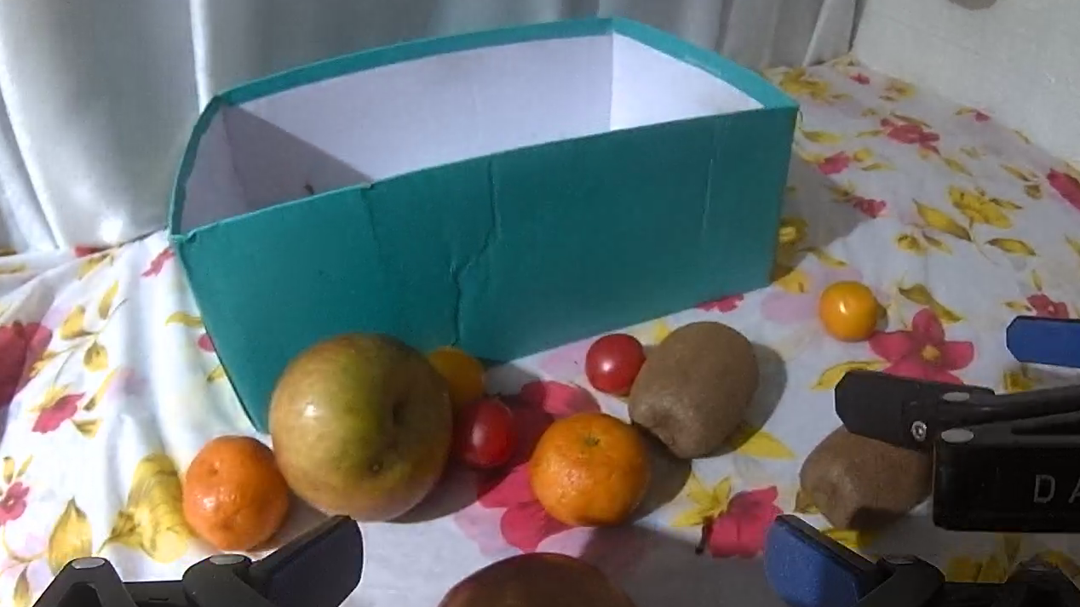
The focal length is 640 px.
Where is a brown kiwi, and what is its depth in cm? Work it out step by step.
Position in the image: (693, 391)
Endpoints: (652, 352), (741, 420)
Apparent size = sqrt((741 - 652)^2 + (420 - 352)^2) = 112 px
Actual size ≈ 4.7 cm
Depth = focal length * actual size / apparent size = 640 * 4.7 / 112 = 26.9 cm
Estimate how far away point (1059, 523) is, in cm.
9.5
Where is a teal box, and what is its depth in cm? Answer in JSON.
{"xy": [504, 195], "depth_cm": 24.8}
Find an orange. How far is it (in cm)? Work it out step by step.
Position in the image: (589, 464)
Endpoints: (530, 469), (650, 469)
Apparent size = 650 - 530 = 120 px
Actual size ≈ 4.4 cm
Depth = focal length * actual size / apparent size = 640 * 4.4 / 120 = 23.5 cm
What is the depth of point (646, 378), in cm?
25.8
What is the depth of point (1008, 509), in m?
0.099
